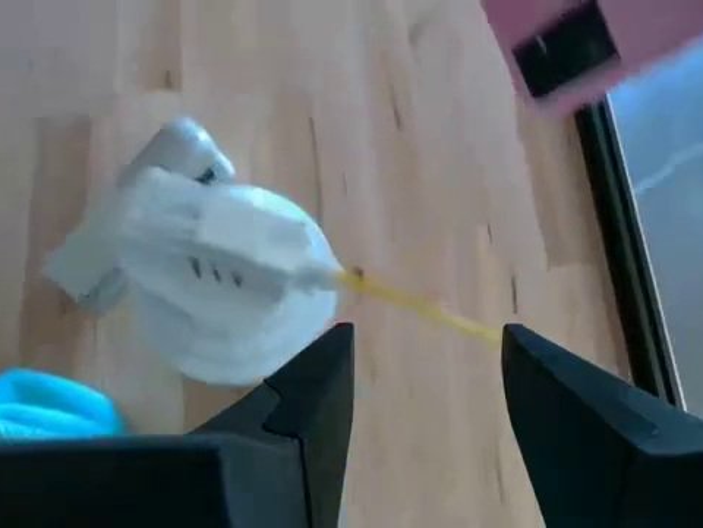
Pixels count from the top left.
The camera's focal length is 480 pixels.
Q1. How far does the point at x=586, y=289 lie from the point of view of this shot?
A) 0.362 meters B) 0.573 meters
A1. A

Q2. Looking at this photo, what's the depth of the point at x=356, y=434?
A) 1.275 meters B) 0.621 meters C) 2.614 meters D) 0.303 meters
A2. D

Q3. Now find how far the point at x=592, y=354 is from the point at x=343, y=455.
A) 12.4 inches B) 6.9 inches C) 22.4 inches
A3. A

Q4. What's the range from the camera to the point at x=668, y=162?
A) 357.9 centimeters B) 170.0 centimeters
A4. B

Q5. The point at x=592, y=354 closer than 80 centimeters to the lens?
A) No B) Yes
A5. B

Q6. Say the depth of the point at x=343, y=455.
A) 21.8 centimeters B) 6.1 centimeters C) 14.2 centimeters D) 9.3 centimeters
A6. D

